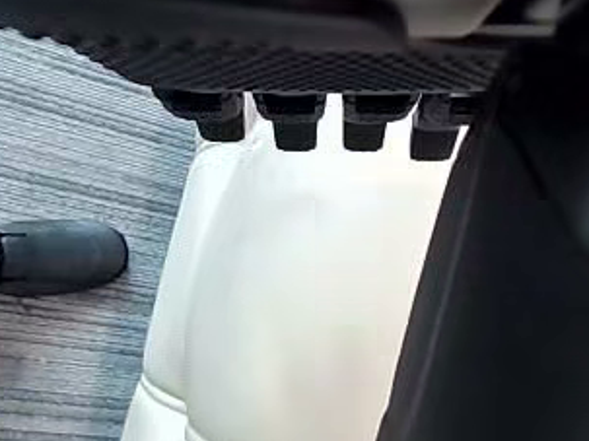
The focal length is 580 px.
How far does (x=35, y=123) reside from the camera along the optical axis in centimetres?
56.8

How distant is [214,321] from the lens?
33.3cm

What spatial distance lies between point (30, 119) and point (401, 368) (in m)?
0.573

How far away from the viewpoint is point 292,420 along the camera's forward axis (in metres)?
0.258

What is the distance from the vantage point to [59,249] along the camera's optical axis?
0.541m

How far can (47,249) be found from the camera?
1.765ft

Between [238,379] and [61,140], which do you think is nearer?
[238,379]

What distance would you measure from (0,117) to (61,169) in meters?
0.070

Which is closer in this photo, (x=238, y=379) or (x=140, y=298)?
(x=238, y=379)

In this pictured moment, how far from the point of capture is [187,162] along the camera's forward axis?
24.03 inches

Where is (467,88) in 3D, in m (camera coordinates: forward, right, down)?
(0.068, 0.021, -0.016)

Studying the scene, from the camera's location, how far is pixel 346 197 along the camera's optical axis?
0.260 m

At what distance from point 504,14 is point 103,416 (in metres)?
0.608

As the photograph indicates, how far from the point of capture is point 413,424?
0.205 feet

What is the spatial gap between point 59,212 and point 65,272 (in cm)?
6.5

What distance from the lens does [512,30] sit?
0.170ft

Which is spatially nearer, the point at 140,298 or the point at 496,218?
the point at 496,218

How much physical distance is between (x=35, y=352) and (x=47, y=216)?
0.128 metres

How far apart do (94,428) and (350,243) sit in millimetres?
436

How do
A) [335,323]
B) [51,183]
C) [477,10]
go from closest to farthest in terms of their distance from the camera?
[477,10], [335,323], [51,183]

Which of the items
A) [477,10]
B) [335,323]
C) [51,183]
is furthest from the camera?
[51,183]

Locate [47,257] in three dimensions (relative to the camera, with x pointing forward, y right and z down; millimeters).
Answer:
(537, -220, 33)

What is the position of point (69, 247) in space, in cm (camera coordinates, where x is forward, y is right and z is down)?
(54.6, -20.5, 2.4)
